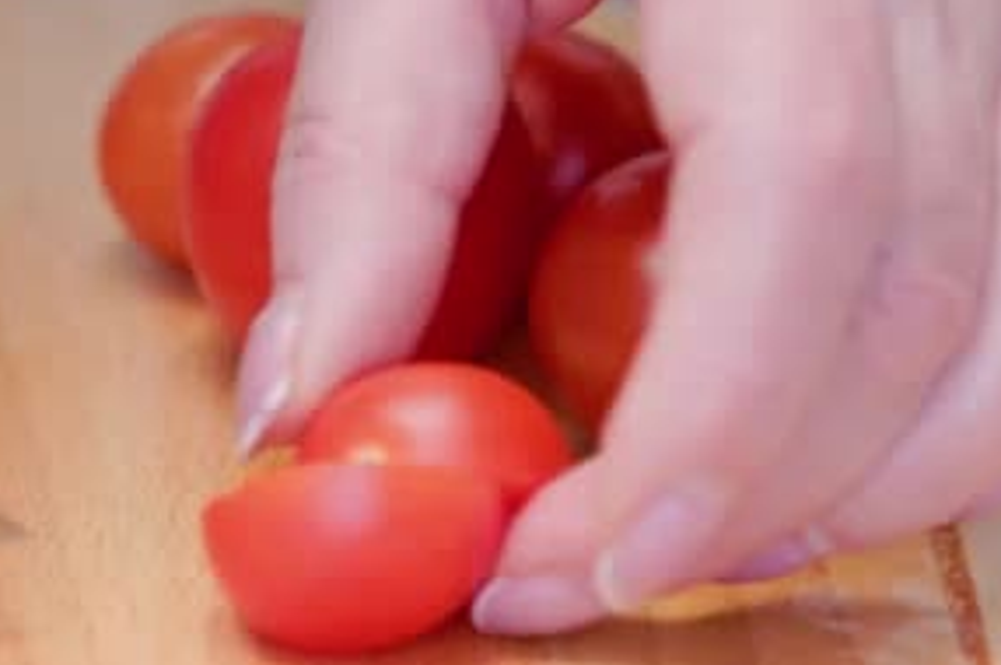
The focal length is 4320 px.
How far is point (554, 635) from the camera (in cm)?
42.1
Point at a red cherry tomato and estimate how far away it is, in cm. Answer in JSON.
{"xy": [250, 197], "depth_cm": 44.9}
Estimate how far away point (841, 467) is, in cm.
39.9
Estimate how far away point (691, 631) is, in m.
0.42
